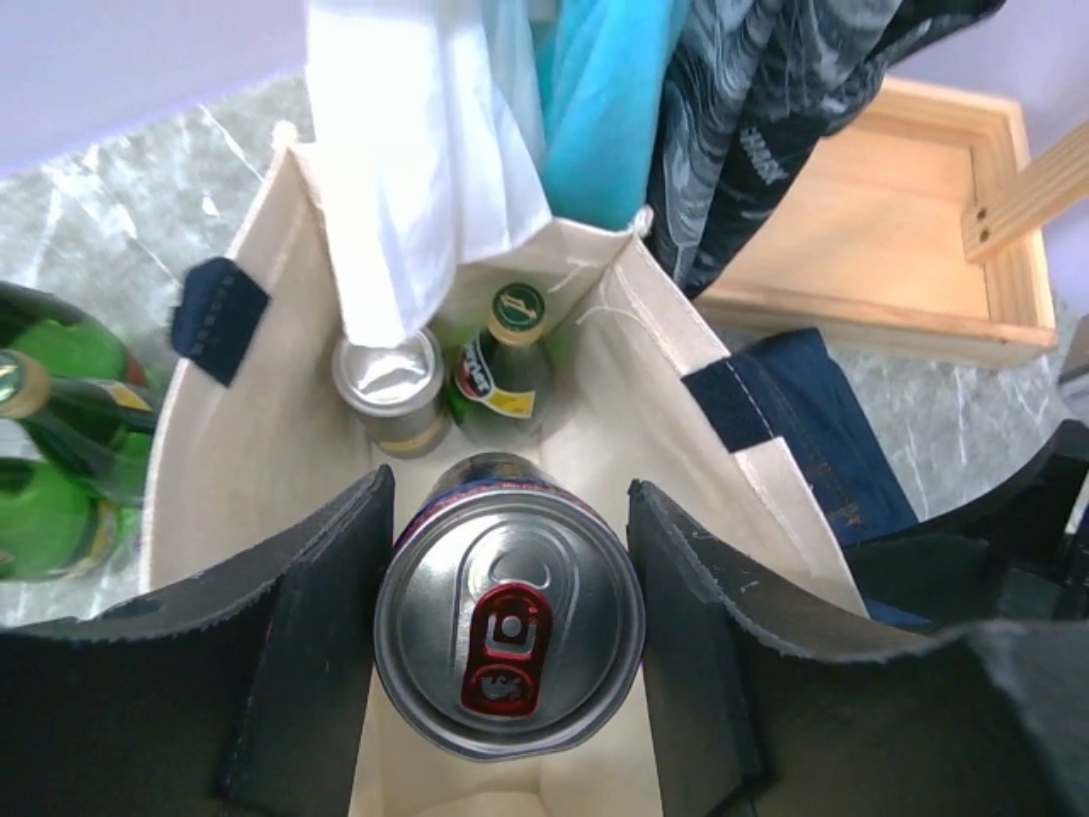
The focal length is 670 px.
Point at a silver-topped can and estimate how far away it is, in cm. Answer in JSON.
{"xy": [513, 625], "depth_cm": 12.1}
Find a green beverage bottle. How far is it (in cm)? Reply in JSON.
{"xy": [58, 531], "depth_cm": 36.4}
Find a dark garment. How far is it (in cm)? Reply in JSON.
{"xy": [769, 75], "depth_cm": 18.1}
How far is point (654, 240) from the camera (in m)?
0.25
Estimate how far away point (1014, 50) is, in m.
0.56
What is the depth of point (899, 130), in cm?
60.1
